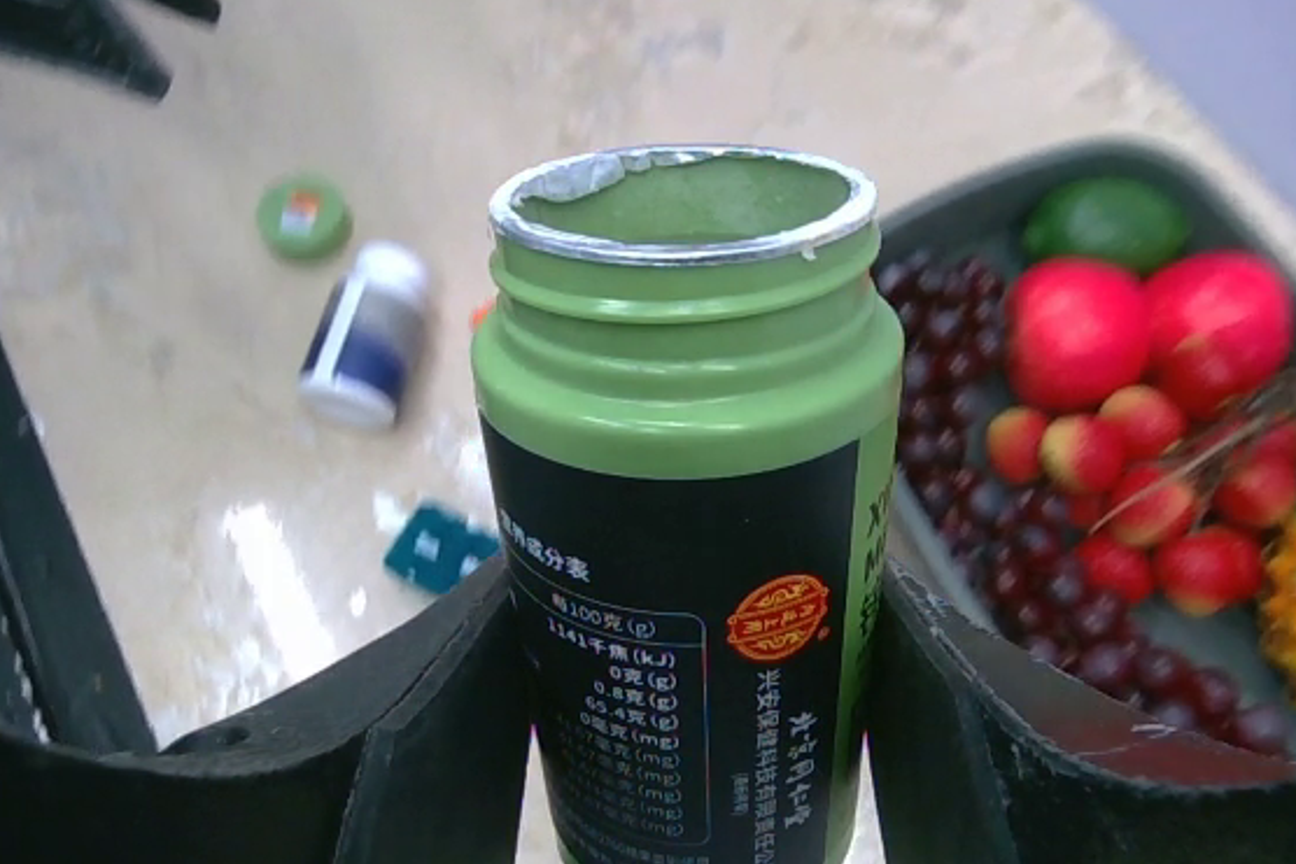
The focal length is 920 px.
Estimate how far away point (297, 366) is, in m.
0.501
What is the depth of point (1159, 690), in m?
0.391
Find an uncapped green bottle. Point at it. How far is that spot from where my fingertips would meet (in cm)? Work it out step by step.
Where the fingertips would meet: at (702, 569), depth ≈ 14.9 cm
Uncapped green bottle: at (688, 539), depth ≈ 9.4 cm
Ahead = object depth - fingertip depth = 9.4 - 14.9 = -5.5 cm
Right of the fingertips ≈ -0.1 cm
Down from the fingertips ≈ -1.0 cm
Distance = √(ahead² + right² + down²) = √((-5.5)² + (-0.1)² + (-1.0)²) = 5.6 cm
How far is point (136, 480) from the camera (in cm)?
47.3
